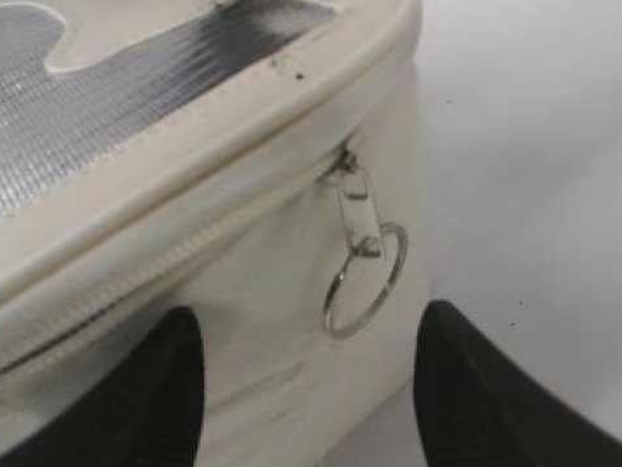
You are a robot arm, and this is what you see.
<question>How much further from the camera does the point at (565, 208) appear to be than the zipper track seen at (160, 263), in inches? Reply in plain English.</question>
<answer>With the zipper track seen at (160, 263) set to zero depth, the point at (565, 208) sits at 6.5 inches.</answer>
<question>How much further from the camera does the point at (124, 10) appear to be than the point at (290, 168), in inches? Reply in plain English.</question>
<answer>With the point at (290, 168) set to zero depth, the point at (124, 10) sits at 1.8 inches.</answer>
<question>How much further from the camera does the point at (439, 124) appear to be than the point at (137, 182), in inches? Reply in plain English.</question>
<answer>With the point at (137, 182) set to zero depth, the point at (439, 124) sits at 8.4 inches.</answer>
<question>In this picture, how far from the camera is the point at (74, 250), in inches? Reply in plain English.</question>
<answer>The point at (74, 250) appears at a camera distance of 3.8 inches.</answer>
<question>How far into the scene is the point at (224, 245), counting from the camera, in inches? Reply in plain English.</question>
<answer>The camera's distance to the point at (224, 245) comes out to 4.7 inches.</answer>
